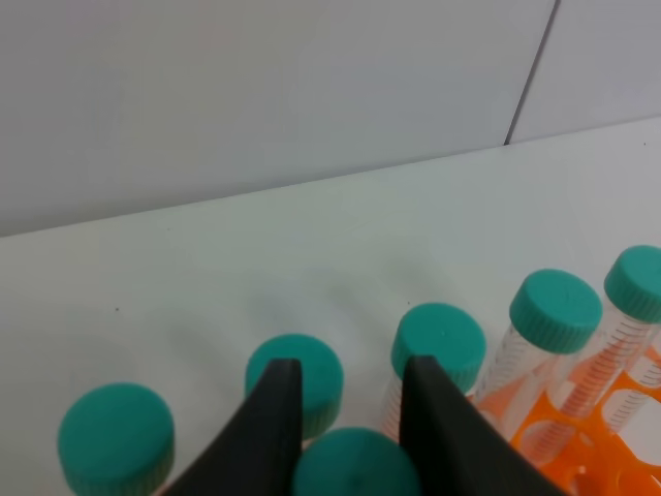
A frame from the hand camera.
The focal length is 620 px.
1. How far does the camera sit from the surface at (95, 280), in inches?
13 in
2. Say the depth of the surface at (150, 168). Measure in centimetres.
37 cm
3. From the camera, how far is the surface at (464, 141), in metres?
0.47 m
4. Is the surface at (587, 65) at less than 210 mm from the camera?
no
